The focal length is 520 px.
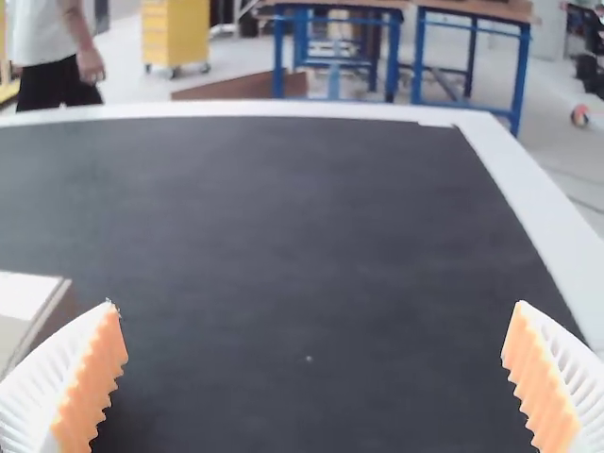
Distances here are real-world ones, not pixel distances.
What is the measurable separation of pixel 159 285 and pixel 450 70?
4.178m

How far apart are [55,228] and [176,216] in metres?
0.157

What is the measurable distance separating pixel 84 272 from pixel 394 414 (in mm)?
332

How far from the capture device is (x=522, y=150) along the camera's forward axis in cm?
85.5

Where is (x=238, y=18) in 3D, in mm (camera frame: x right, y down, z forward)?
(-983, -3047, 6583)

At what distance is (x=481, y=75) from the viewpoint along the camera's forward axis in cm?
493.0

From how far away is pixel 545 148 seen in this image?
3282 millimetres

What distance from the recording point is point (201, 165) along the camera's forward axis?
0.731 meters

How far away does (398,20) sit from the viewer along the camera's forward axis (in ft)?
8.973

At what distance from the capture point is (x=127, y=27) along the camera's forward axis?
23.411ft

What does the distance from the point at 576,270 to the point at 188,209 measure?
0.459 metres

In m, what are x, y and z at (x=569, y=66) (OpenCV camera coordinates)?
(4.201, -2.769, 6.950)

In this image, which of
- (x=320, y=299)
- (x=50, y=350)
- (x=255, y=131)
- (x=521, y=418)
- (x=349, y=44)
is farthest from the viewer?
(x=349, y=44)

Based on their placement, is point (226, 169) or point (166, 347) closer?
point (166, 347)

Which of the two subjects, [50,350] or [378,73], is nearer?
[50,350]

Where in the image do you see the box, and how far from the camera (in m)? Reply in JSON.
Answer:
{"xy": [25, 303], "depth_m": 0.286}

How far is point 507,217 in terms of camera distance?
60.9cm

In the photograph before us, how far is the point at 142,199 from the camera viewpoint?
2.075ft
